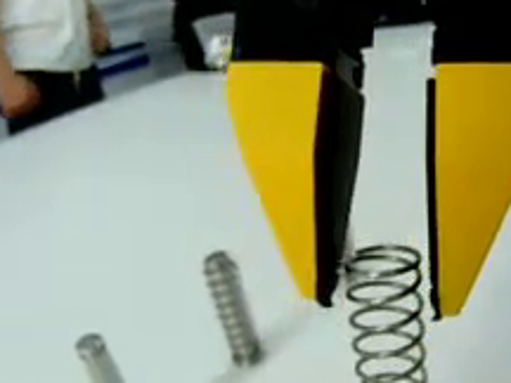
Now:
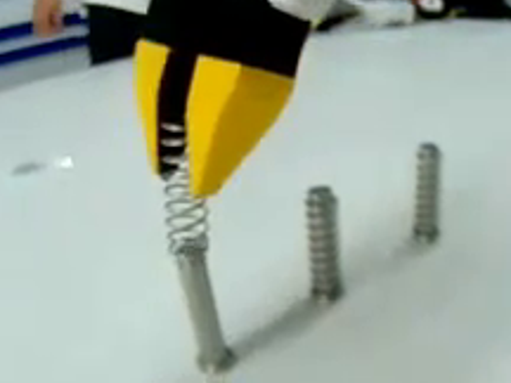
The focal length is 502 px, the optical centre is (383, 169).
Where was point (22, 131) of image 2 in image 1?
out of view
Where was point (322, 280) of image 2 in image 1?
[239, 345]
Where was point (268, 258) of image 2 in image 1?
[189, 324]
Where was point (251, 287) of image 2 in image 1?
[175, 358]
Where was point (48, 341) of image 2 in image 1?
out of view
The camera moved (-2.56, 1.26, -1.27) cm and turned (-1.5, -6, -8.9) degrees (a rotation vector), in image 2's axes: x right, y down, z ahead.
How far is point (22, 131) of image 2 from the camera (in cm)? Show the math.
Match in image 1: out of view, so can't triangulate
Depth by eye ≈ 52.1 cm
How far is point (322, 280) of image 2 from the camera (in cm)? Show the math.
Match in image 1: (239, 345)
Lens distortion: too large to triangulate
Depth by eye ≈ 23.9 cm
